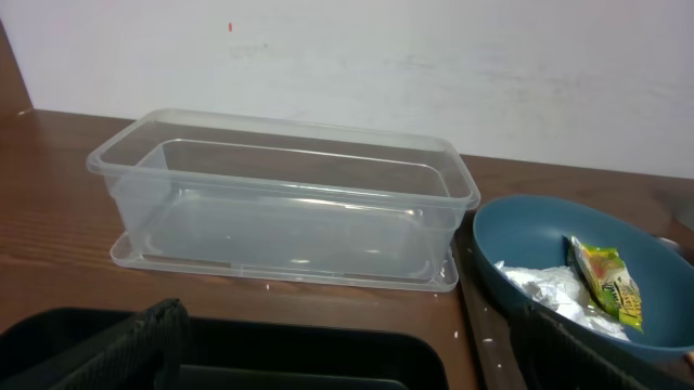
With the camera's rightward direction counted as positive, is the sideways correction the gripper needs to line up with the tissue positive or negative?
Positive.
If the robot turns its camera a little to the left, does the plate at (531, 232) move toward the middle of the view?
No.
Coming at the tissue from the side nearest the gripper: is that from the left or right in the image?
Left.
